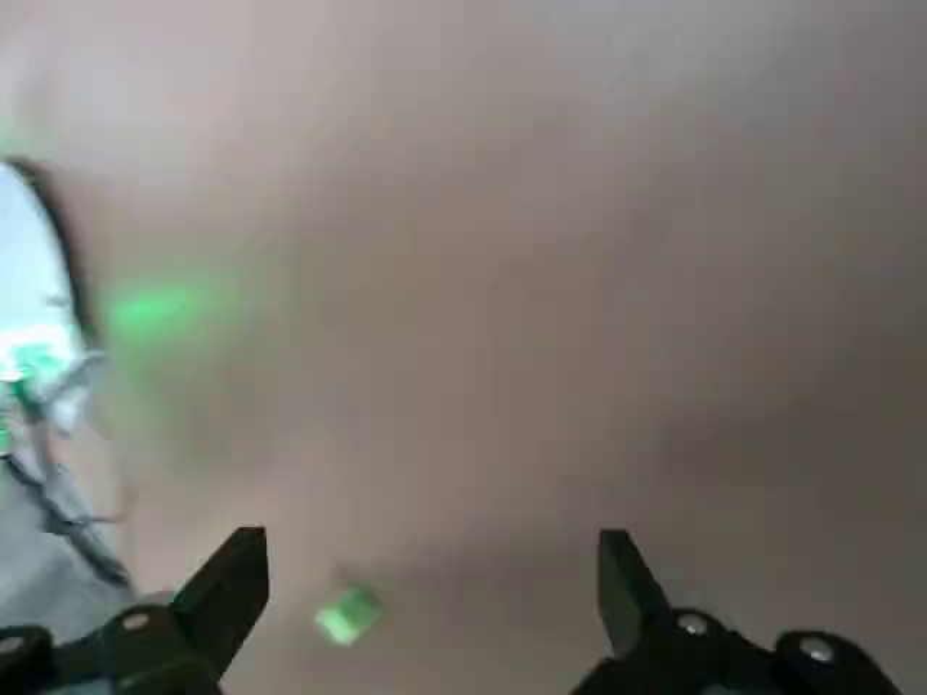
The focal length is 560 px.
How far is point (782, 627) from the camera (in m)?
0.194
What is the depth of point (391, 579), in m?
0.308
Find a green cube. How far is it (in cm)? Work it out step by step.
Position in the image: (349, 616)
Opposite edges: (335, 600), (363, 633)
Size in the image = √((363 − 335)² + (633 − 600)²) = 43 px
True size ≈ 2.6 cm
Depth = focal length × true size / size in the image = 560 × 2.6 / 43 = 33.9 cm
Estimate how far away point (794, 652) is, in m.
0.088
